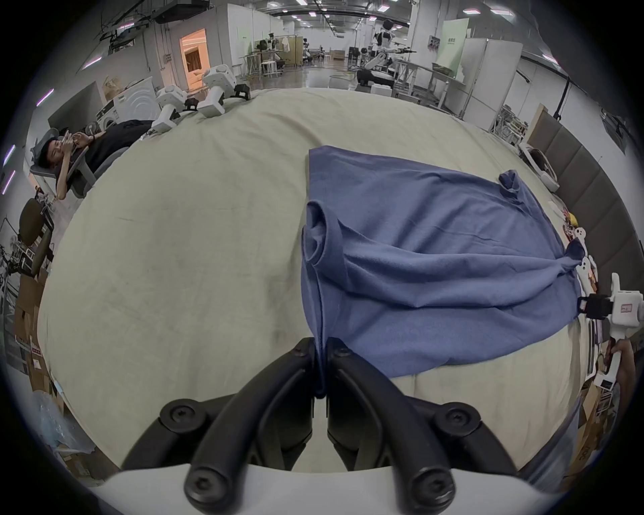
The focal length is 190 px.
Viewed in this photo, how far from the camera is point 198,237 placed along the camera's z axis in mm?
190

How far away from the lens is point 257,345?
0.459 ft

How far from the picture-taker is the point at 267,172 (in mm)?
249

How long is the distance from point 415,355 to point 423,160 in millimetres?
332

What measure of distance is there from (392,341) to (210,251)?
0.198 m

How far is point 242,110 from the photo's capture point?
42.7cm

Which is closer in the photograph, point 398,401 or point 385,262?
point 398,401

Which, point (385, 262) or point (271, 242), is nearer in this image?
point (385, 262)

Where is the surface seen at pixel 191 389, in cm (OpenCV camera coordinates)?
(-11.3, 11.4, 11.4)

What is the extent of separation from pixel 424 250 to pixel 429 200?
0.091m

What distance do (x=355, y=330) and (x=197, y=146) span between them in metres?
0.455

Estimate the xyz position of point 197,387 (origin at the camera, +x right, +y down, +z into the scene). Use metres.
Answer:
(-0.107, 0.110, 0.116)

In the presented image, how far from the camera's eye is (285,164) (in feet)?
0.850

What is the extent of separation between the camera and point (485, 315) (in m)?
0.152

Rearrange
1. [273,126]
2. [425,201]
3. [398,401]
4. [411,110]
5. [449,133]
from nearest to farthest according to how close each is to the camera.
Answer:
1. [398,401]
2. [425,201]
3. [273,126]
4. [449,133]
5. [411,110]

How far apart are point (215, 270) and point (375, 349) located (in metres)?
0.165

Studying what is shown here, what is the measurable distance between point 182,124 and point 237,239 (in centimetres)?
64.1

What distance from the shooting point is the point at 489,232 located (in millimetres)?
210

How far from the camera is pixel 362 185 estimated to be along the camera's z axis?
23.4 centimetres

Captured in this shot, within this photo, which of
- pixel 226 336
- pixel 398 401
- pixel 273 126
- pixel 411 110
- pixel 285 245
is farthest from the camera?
pixel 411 110

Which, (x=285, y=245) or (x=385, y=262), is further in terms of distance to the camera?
(x=285, y=245)

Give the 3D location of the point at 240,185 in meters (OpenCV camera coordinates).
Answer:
(-0.112, -0.100, 0.234)

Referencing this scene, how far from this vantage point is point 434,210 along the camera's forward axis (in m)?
0.221
